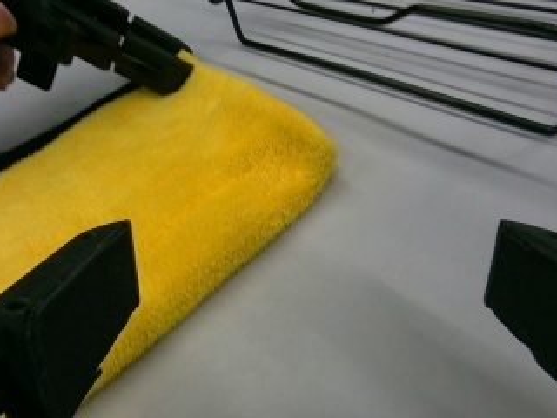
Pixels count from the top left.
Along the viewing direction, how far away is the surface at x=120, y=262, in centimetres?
8.1 cm
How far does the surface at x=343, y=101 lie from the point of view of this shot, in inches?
8.1 in
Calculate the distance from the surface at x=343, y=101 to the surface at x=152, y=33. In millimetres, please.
123 mm
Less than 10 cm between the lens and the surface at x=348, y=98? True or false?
false
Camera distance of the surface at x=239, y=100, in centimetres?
18.8 cm
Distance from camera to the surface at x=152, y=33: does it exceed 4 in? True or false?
true
